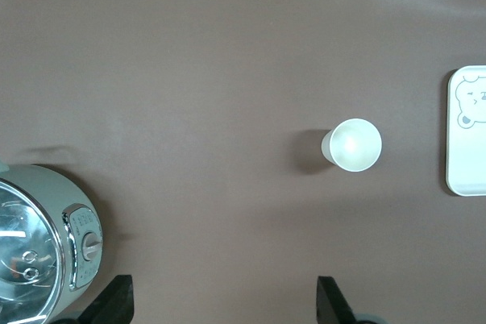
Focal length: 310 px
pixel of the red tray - Not in frame
cup pixel - (352, 144)
